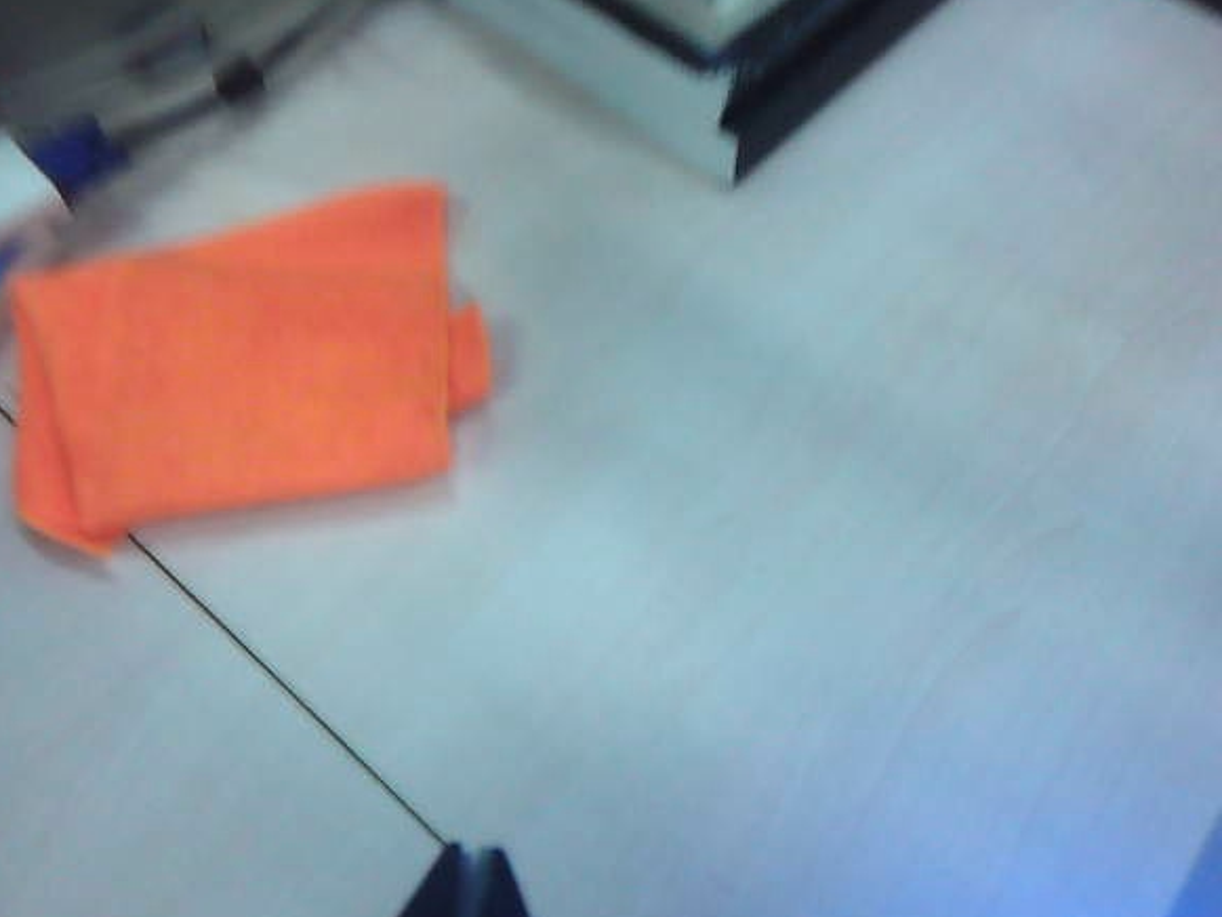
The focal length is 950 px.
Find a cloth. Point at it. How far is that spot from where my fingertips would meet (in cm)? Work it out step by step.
Where the fingertips would meet: at (473, 862), depth ≈ 9.5 cm
Cloth: at (289, 356), depth ≈ 41.3 cm
Forward = object depth − fingertip depth = 41.3 − 9.5 = 31.8 cm
Right of the fingertips ≈ -11.1 cm
Down from the fingertips ≈ -9.1 cm
Straight-line distance = √(forward² + right² + down²) = √(31.8² + (-11.1)² + (-9.1)²) = 34.9 cm
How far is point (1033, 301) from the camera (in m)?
0.468
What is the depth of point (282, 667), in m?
0.370
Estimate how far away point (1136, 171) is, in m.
0.511
